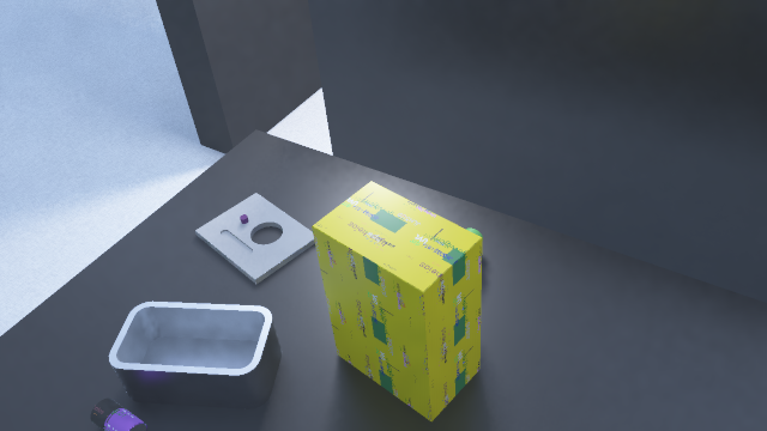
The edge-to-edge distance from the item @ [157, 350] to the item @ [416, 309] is 7 centimeters.
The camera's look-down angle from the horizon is 42 degrees.
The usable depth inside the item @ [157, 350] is 6 centimeters.
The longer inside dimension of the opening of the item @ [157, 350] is 17 centimeters.
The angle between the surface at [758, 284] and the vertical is 0 degrees.
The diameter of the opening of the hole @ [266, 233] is 5 centimeters.
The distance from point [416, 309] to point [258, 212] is 47 centimeters.
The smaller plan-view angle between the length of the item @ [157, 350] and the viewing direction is 79 degrees.
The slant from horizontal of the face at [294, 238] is 0 degrees.
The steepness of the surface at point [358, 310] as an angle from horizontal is 90 degrees.
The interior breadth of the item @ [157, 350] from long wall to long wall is 9 centimeters.
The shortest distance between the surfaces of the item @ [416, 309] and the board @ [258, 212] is 17 centimeters.
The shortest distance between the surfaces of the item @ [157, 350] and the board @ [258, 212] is 10 centimeters.
